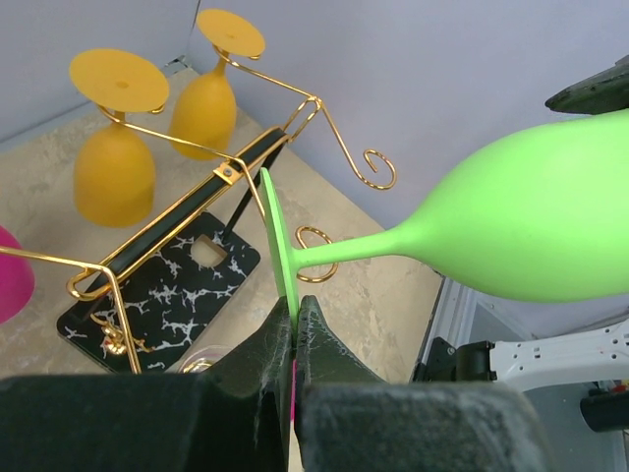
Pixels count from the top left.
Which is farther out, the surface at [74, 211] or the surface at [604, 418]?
The surface at [604, 418] lies farther out.
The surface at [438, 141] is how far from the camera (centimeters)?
Around 69.8 cm.
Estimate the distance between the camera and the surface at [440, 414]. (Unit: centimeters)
3.2 cm.
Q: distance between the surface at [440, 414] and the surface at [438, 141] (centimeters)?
About 72.4 cm.
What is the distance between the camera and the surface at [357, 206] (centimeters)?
82.5 cm.
